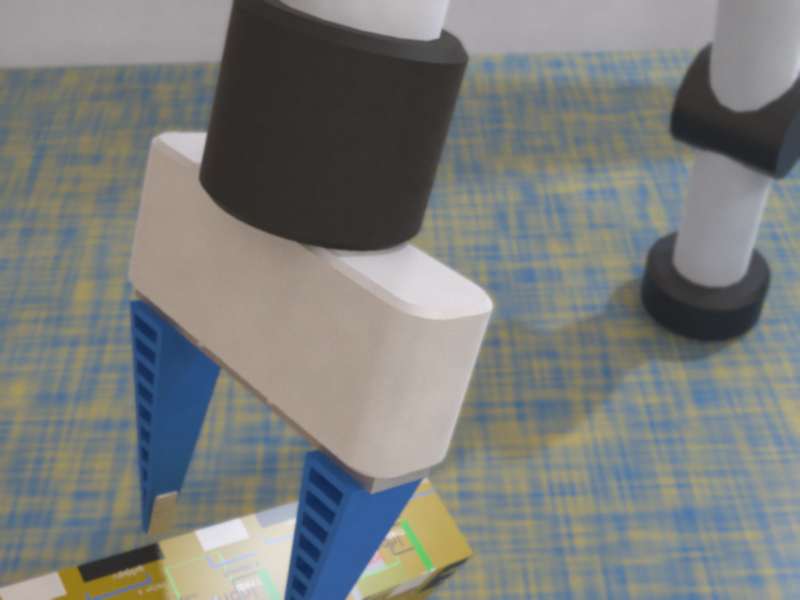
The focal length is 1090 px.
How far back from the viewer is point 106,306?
0.701 metres

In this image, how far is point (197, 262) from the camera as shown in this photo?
1.026 ft

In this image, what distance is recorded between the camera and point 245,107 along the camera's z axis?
0.267 m

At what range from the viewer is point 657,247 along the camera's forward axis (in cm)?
68.4

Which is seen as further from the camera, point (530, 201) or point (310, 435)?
point (530, 201)

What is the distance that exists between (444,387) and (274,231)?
58mm

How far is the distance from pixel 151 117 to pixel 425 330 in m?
0.650

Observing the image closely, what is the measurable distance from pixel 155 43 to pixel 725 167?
0.602m

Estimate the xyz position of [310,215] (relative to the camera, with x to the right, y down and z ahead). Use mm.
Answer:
(-22, -21, 269)

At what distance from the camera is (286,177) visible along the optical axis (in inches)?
10.50

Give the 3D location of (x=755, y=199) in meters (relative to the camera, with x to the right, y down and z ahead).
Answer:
(0.200, -0.057, 0.615)

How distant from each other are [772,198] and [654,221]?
0.091 metres

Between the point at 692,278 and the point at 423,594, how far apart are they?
33.6 centimetres

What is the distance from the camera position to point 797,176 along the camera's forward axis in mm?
794

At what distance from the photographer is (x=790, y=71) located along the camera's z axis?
55.4 cm

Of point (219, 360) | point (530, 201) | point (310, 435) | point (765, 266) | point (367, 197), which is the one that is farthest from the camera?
point (530, 201)

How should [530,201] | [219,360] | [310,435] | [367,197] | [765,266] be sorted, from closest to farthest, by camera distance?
[367,197] < [310,435] < [219,360] < [765,266] < [530,201]

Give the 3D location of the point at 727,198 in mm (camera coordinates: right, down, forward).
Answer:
(184, -57, 613)

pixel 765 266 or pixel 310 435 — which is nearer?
pixel 310 435

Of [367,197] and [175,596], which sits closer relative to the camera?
[367,197]

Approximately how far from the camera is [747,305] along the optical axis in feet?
2.138

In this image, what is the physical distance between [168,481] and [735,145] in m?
0.364

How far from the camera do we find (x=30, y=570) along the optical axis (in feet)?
1.834
